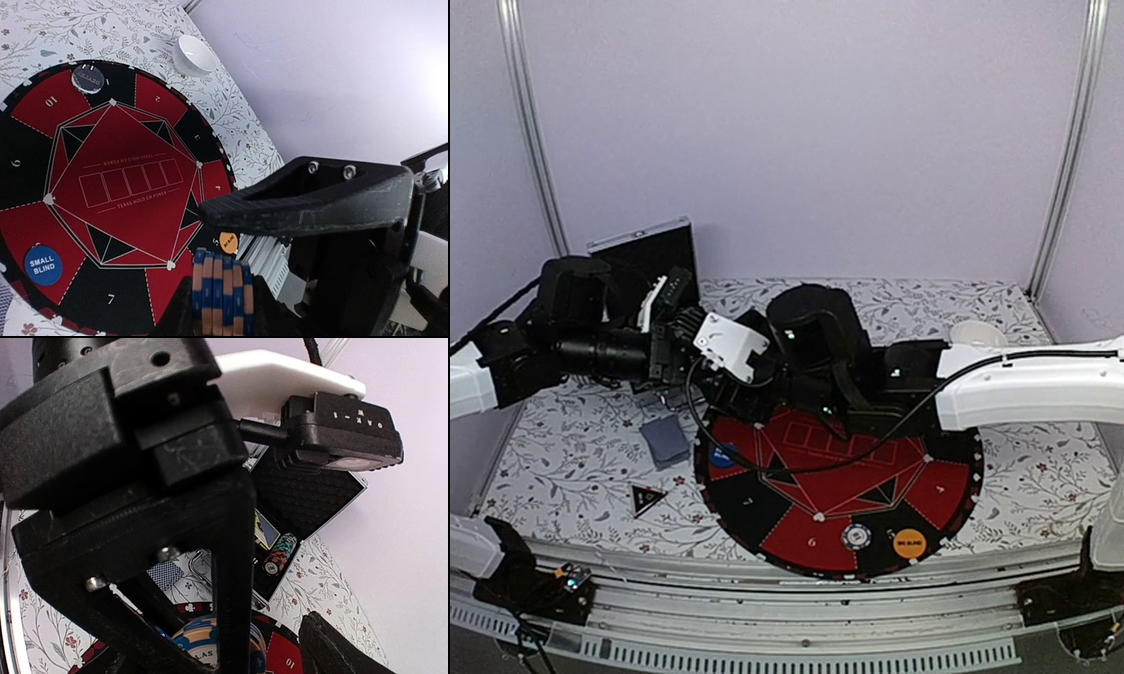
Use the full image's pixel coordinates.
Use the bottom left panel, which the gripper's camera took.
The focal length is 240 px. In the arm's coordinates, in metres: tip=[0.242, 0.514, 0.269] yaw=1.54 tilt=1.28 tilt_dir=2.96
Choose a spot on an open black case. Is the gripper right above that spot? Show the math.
Open black case: at (308, 499)
Where the gripper would land: (140, 668)
Gap right in the image ~ 0.256 m
Gap up in the image ~ 0.320 m
Image right, in the arm's axes = (cos(yaw), sin(yaw)) = (cos(1.54), sin(1.54)) = (0.031, 1.000)
Image up, in the arm's axes = (-sin(yaw), cos(yaw)) = (-1.000, 0.031)
Move = gap right * image right + gap up * image up = 0.256 * (0.031, 1.000) + 0.320 * (-1.000, 0.031) = (-0.312, 0.266) m
Target = tip + move = (0.242, 0.514) + (-0.312, 0.266) = (-0.070, 0.780) m
Length of the move = sqrt((-0.312)**2 + 0.266**2) = 0.410 m
Lined up (within 0.02 m)? 0.410 >= 0.02, so no
